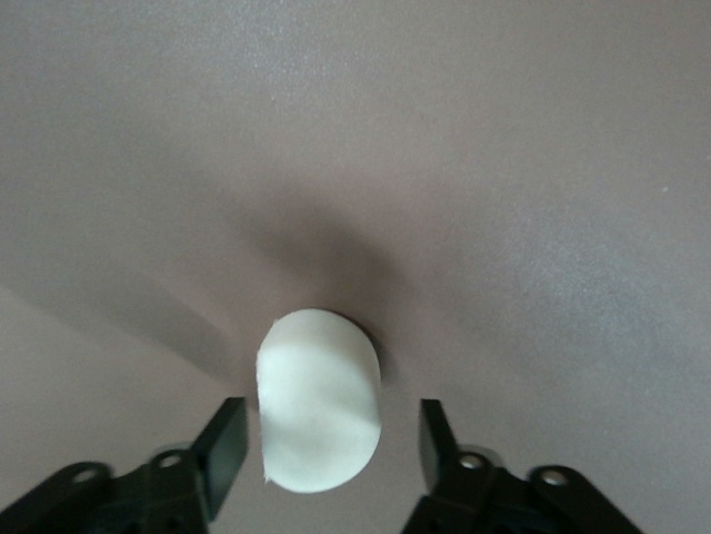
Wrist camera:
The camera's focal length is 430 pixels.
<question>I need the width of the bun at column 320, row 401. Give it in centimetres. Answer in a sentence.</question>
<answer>Side to side, the width of the bun at column 320, row 401 is about 4.2 centimetres.</answer>
